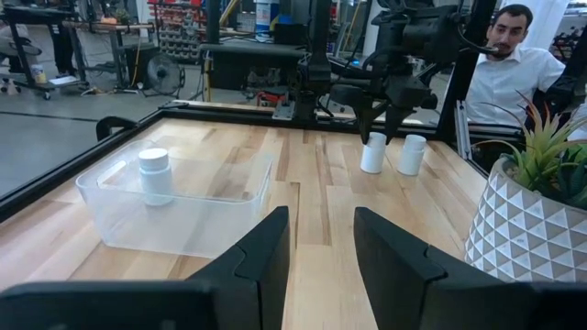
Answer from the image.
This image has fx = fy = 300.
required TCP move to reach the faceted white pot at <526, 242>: right: 20.8 centimeters / down: 10.6 centimeters / forward: 14.2 centimeters
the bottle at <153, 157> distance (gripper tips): 28.7 centimeters
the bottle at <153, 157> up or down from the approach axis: down
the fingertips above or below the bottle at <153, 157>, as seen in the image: below
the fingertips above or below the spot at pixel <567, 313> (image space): above
